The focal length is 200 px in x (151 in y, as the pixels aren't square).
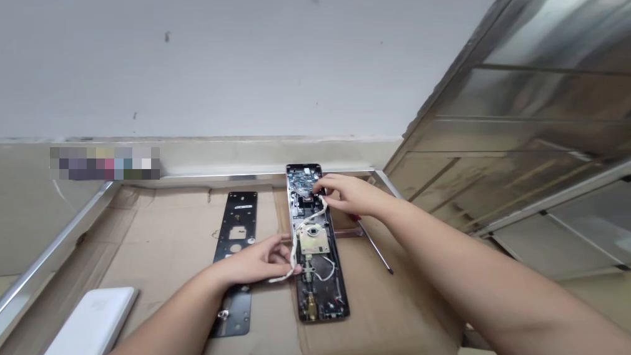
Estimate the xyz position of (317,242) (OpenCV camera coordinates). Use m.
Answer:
(0.002, 0.156, 0.348)

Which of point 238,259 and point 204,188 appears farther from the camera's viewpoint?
point 204,188

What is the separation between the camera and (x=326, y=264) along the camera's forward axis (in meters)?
0.349

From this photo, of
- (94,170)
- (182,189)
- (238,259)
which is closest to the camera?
(238,259)

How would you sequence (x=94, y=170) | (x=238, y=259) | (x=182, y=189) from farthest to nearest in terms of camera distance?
(x=182, y=189), (x=94, y=170), (x=238, y=259)

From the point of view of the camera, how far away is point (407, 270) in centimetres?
40.3

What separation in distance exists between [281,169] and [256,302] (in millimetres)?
340

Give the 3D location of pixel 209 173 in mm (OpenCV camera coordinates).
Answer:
(-241, -13, 418)

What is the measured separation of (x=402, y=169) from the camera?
0.617 metres

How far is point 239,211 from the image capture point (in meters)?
0.444

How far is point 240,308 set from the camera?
0.293m

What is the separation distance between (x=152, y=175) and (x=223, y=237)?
0.241 meters

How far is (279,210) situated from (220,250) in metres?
0.171

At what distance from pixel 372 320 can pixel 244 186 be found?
1.433ft

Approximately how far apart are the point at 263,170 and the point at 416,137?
383 millimetres

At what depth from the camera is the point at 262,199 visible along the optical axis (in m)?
0.489

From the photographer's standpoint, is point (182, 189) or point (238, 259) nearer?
point (238, 259)

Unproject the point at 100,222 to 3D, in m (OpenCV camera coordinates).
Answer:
(-0.444, 0.123, 0.346)

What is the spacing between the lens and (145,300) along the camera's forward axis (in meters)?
0.274

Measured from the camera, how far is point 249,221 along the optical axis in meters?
0.430

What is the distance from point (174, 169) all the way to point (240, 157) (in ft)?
0.499

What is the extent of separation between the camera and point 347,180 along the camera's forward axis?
1.213 feet
